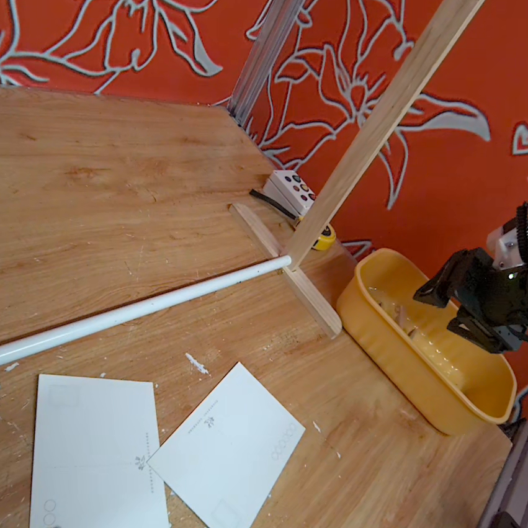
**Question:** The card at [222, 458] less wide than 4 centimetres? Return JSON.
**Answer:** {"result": false}

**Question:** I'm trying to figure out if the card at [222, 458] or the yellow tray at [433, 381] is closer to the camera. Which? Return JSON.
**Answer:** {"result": "card"}

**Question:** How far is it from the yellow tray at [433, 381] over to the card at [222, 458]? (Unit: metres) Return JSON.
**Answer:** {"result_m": 0.277}

